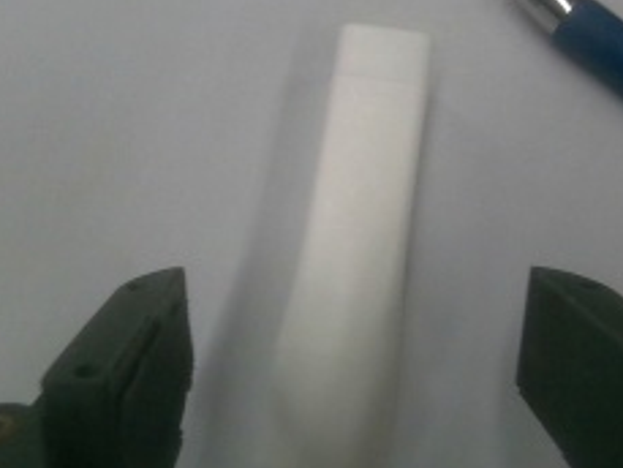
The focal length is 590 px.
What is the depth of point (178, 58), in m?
0.140
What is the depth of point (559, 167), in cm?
13.3
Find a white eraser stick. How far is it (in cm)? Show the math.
Location: (335, 346)
Endpoints: (304, 251), (404, 262)
Apparent size = sqrt((404 - 304)^2 + (262 - 251)^2) = 101 px
Physical size: about 2.0 cm
Depth = focal length * physical size / apparent size = 590 * 2.0 / 101 = 11.7 cm
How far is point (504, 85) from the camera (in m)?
0.137
